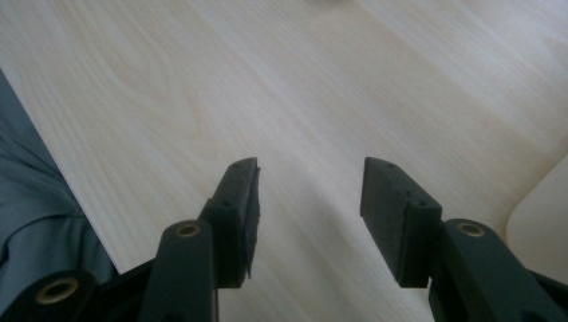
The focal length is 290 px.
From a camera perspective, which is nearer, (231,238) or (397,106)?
(231,238)

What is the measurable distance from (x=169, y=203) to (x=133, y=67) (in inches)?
3.37

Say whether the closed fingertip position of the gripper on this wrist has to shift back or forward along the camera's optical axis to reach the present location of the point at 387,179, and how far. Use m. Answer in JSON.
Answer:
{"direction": "back", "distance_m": 0.031}

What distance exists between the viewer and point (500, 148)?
144 mm

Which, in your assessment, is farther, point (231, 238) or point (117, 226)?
point (117, 226)

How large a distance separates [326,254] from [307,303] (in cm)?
2.1

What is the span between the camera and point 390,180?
0.081 meters

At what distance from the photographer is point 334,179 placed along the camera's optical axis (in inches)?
5.49

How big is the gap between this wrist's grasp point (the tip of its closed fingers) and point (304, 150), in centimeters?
3.5

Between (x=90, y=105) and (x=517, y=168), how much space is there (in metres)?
0.222

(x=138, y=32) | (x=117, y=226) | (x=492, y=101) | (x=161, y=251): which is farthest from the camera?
(x=138, y=32)

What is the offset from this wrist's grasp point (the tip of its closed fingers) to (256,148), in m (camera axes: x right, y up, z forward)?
(-0.022, 0.013, 0.034)

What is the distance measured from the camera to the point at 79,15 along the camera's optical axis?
7.15 inches

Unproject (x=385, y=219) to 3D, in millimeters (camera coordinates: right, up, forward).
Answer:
(29, -17, 82)

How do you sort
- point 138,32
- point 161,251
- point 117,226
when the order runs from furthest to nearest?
point 138,32 → point 117,226 → point 161,251

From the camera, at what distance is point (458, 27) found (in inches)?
6.81

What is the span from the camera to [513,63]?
0.533 feet

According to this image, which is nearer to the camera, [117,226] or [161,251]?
[161,251]

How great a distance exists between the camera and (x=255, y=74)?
0.163 metres

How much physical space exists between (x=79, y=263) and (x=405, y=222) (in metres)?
0.177

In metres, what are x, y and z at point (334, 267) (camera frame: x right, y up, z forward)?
(0.022, -0.046, 0.125)

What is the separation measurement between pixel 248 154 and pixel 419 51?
0.115m

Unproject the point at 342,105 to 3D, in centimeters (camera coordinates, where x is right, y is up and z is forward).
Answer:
(3.1, 2.9, 15.5)

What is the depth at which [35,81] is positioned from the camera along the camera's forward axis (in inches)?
6.44

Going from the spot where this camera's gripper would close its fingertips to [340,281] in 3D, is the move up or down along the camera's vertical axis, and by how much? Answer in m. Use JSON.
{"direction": "down", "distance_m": 0.044}

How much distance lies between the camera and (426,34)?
6.75 inches

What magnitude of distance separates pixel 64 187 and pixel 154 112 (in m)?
0.089
